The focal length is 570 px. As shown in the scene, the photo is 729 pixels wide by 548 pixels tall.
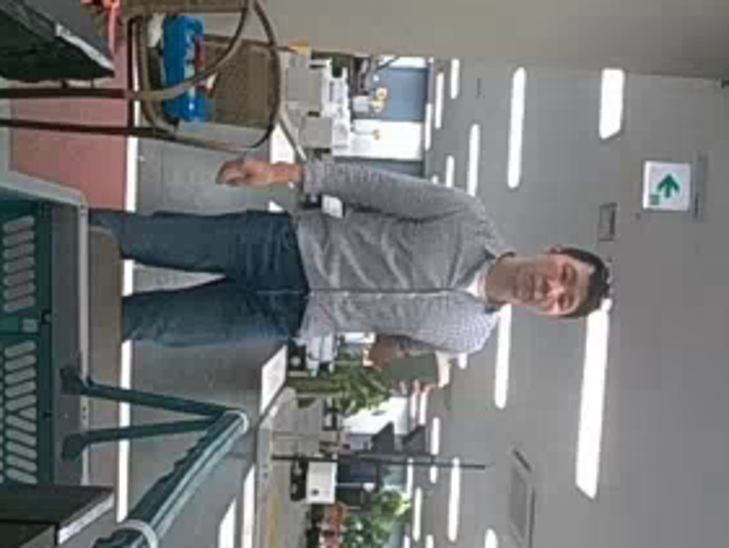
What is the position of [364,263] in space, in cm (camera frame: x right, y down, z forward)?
(0.2, -2.7, 150.4)

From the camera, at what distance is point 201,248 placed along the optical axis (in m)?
1.54

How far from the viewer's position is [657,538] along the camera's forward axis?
275.3cm

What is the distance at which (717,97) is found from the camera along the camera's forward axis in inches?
102.15

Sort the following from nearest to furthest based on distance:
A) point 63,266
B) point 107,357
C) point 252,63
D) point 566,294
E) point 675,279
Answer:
point 63,266 < point 107,357 < point 566,294 < point 252,63 < point 675,279

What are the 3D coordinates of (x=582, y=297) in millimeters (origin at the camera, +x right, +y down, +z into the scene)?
(547, 59, 1389)

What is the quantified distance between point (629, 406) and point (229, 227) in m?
2.59

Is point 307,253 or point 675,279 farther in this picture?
point 675,279

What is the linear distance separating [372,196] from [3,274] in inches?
46.00

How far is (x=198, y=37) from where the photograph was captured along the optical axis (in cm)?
191.4

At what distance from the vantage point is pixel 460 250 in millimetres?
1479

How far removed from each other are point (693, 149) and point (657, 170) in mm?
255

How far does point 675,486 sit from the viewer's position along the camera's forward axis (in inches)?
104.30

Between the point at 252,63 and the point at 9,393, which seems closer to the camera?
the point at 9,393

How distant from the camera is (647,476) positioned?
2.89 meters

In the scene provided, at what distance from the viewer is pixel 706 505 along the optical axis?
2422mm

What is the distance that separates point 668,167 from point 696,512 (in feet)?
5.33

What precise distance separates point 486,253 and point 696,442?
71.61 inches

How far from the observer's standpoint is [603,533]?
3259mm

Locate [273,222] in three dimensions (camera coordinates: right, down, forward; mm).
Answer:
(-247, -142, 1559)

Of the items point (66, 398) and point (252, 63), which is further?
point (252, 63)

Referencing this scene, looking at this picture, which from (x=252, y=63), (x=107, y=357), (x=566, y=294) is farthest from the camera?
(x=252, y=63)

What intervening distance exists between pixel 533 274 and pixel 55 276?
1.21 metres
